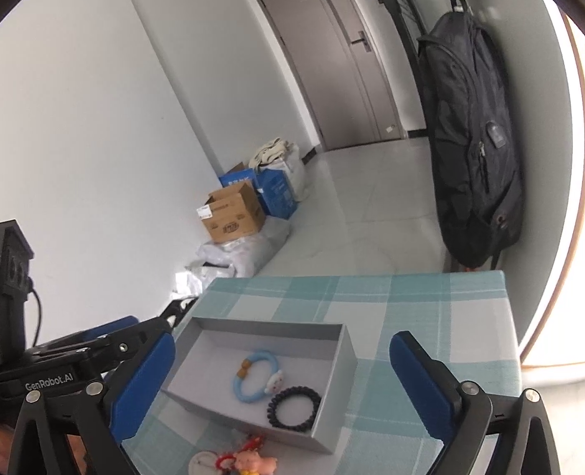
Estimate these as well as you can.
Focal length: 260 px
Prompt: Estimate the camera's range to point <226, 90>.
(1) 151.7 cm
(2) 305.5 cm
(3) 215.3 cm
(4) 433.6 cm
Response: (1) 151.7 cm

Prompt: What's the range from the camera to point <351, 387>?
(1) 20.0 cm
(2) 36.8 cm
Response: (1) 20.0 cm

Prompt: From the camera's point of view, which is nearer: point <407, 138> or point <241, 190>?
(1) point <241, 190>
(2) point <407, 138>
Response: (1) point <241, 190>

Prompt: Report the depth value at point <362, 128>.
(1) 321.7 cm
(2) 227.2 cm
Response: (2) 227.2 cm

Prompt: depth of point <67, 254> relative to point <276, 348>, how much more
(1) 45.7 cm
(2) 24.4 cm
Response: (1) 45.7 cm

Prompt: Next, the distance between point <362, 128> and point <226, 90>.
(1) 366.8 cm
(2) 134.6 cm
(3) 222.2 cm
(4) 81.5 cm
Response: (2) 134.6 cm

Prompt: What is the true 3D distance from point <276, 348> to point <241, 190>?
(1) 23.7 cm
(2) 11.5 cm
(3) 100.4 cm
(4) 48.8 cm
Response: (3) 100.4 cm

